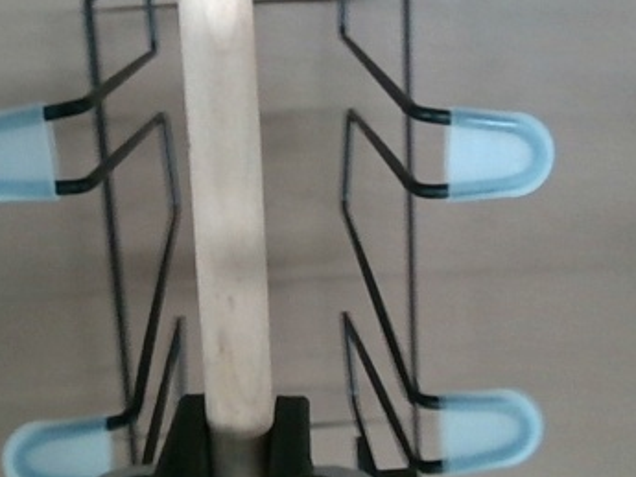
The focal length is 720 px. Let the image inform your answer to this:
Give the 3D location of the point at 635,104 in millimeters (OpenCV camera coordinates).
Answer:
(166, -71, 374)

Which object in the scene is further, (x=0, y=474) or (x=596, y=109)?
(x=0, y=474)

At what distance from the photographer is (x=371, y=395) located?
416 millimetres

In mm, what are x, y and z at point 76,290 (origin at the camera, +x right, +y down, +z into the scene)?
(-128, 27, 378)

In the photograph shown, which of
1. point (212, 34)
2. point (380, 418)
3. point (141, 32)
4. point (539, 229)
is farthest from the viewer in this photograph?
point (380, 418)

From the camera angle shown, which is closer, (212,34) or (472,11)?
(212,34)

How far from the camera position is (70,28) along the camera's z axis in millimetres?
333

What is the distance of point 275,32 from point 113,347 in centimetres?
19.0

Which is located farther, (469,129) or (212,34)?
(469,129)

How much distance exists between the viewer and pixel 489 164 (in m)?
0.15

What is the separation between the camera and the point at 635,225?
15.68 inches

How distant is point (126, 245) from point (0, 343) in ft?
0.29

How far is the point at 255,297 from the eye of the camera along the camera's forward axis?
0.454 ft

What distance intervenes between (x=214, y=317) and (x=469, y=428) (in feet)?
0.23

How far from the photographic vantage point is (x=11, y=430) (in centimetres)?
40.2

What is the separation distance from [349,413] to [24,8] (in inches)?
10.90

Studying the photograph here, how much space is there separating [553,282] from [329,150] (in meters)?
0.15

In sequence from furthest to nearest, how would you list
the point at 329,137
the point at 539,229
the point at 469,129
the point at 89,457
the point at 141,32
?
the point at 539,229, the point at 329,137, the point at 141,32, the point at 89,457, the point at 469,129

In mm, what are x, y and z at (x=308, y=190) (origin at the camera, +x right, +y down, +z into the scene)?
(-5, -25, 372)

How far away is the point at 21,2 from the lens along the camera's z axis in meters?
0.33

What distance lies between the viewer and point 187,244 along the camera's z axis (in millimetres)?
375

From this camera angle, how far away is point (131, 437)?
0.659 ft

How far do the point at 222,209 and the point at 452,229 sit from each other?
0.27 meters
